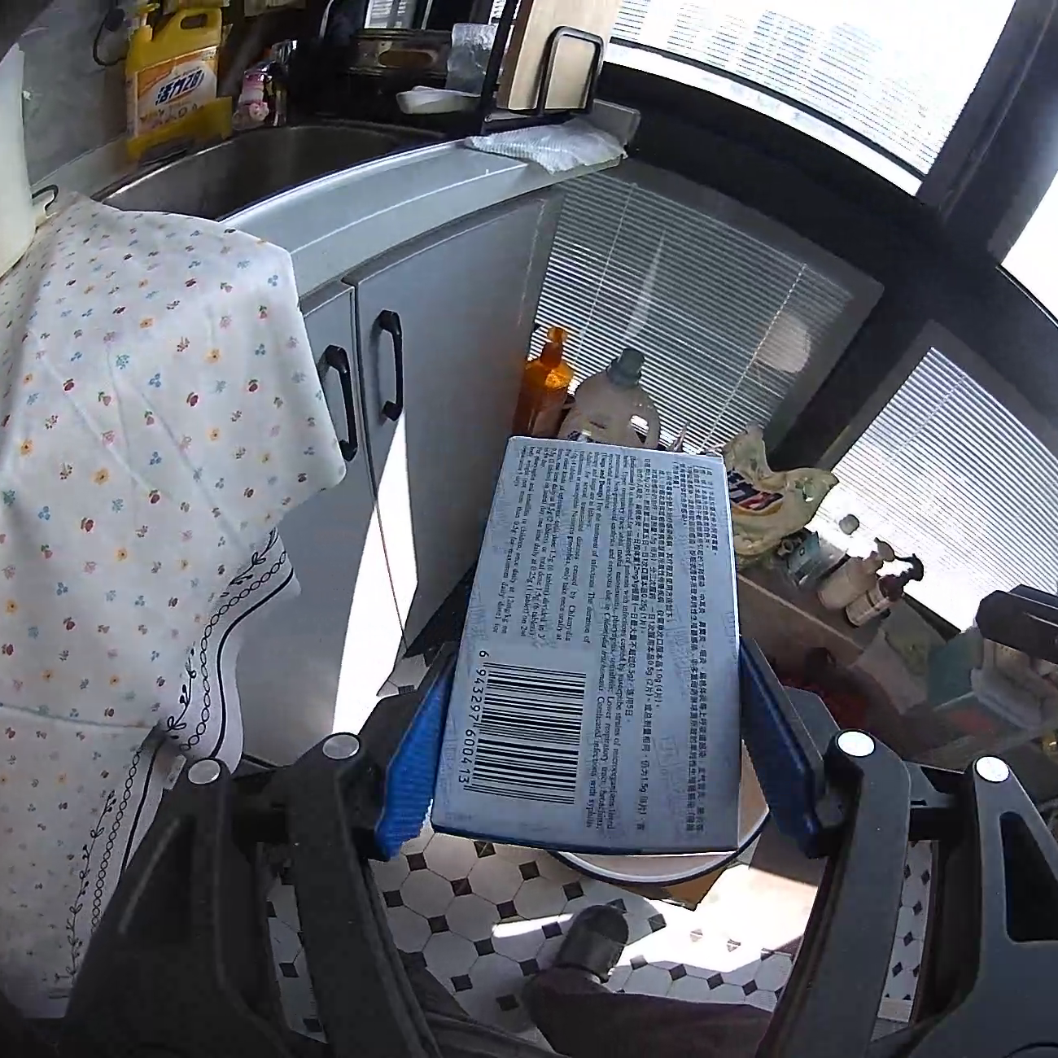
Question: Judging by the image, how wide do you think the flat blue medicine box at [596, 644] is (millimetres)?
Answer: 63mm.

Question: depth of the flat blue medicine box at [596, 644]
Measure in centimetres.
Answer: 11.1cm.

